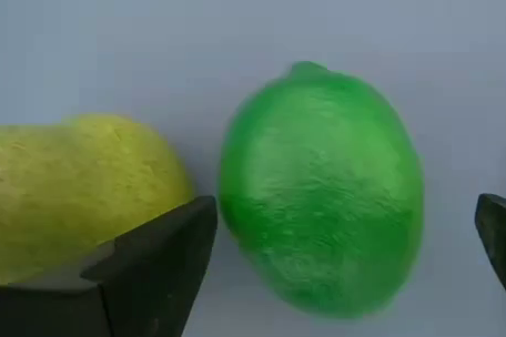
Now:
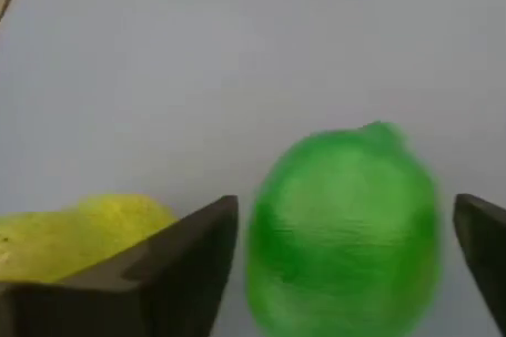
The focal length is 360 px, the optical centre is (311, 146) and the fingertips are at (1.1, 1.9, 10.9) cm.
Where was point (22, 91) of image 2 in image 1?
out of view
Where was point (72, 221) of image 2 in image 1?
[63, 139]
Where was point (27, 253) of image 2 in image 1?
[18, 170]
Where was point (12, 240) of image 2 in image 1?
[0, 153]
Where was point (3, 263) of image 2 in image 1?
out of view
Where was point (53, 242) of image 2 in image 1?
[47, 160]
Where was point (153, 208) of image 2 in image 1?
[147, 133]
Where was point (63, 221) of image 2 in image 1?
[53, 138]
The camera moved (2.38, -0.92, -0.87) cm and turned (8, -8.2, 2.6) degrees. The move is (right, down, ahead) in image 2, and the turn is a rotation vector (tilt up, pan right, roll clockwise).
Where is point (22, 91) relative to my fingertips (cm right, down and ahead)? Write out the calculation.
In image 1: out of view, so can't triangulate
Depth by eye ≈ 22.7 cm
Right of the camera ≈ -18.5 cm
Down from the camera ≈ -3.6 cm
Offset = (right, down, depth) − fingertips = (-18.5, -3.6, 22.7) − (1.1, 1.9, 10.9) = (-19.6, -5.5, 11.8) cm
Between the fingers? no
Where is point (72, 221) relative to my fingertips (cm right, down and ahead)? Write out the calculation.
In image 1: (63, 139)
Lens distortion: small
With the camera's turn undone = (63, 139) rotated by (-8, 8.2, -2.6) degrees = (132, 197)
Disparity in x = 132 − 72 = 60 px
Pixels from centre = 132 − 311 = -179 px
Depth = (focal length × move right − pixels from centre × move ahead) / disparity = (360 × 2.38 − (-179) × (-0.87)) / 60 = (856.8 − 155.73) / 60 = 701.07 / 60 = 11.7 cm
Right of the camera = (x − centre x) × depth / focal length = (72 − 311) × 11.7 / 360 = -7.8 cm
Down from the camera = (y − centre y) × depth / focal length = (221 − 146) × 11.7 / 360 = 2.4 cm
Offset = (right, down, depth) − fingertips = (-7.8, 2.4, 11.7) − (1.1, 1.9, 10.9) = (-8.9, 0.5, 0.8) cm
Between the fingers? no
